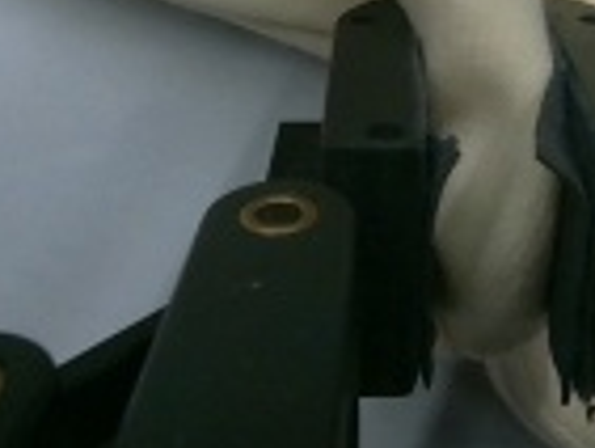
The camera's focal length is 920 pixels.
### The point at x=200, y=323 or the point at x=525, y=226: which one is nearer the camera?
The point at x=200, y=323.

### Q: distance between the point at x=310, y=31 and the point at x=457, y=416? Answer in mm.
Around 44 mm.

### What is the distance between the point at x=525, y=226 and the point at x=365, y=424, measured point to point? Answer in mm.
Around 30 mm.

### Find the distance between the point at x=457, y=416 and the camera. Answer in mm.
Around 98 mm.

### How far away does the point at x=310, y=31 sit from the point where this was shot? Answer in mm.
Around 100 mm.

